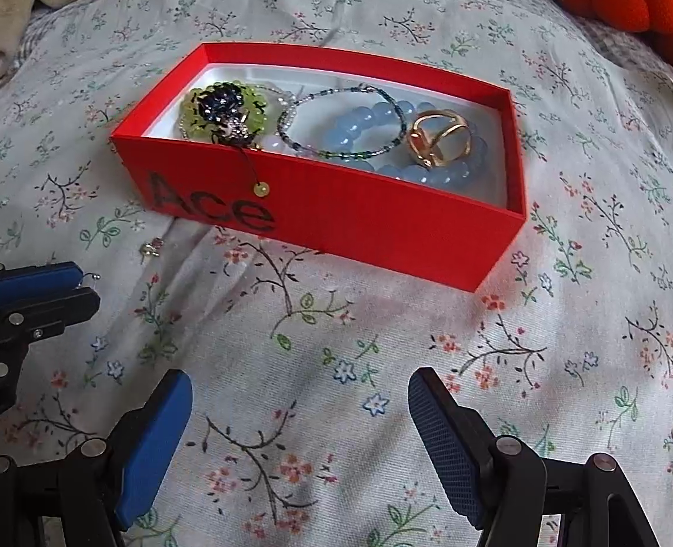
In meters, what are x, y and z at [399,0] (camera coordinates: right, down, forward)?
(0.077, -0.295, 0.309)

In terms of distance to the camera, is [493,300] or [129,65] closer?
[493,300]

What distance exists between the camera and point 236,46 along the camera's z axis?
0.571ft

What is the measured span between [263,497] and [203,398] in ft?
0.151

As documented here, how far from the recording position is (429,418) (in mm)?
98

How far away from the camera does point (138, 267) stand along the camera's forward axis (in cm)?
17.0

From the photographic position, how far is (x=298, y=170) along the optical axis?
0.416ft

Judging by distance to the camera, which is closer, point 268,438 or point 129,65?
point 268,438

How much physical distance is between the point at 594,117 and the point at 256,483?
0.403m

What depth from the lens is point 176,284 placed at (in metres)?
0.162

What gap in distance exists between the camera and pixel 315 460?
12.2 centimetres

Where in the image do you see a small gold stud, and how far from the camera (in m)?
[151, 248], 0.175 m

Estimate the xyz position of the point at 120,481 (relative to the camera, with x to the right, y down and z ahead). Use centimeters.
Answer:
(-4.5, 4.5, 5.8)

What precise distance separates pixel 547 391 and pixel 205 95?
213 millimetres

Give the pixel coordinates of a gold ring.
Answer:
[440, 138]

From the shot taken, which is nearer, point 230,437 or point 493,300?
point 230,437

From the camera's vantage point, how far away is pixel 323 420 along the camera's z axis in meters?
0.131

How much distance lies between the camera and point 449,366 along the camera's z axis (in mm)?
142

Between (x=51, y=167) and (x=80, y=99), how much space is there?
4.21 inches

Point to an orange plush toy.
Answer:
(640, 1)
